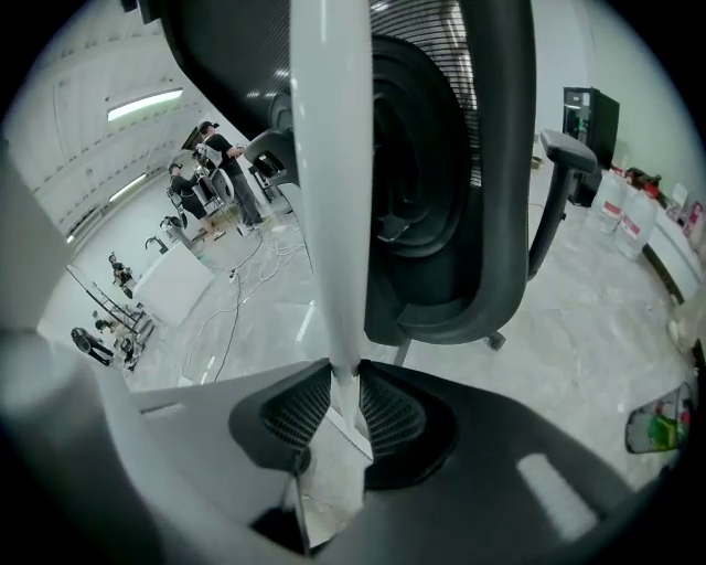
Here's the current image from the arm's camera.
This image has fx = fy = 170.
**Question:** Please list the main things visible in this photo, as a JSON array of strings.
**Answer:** ["office chair", "people", "cables", "clear plastic bottles", "black computer tower", "ceiling lights", "waste bin", "gripper"]

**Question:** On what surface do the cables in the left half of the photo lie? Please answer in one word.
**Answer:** Floor

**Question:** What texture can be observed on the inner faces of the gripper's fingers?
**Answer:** The inner faces have a dark, perforated texture with rows of small dots.

**Question:** What's the difference between how far the spot at x=416, y=285 is and how far the black chair at x=441, y=187 is from the camera?
**Answer:** 10.7 cm.

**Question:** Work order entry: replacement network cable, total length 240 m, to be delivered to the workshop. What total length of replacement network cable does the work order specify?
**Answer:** 240 m

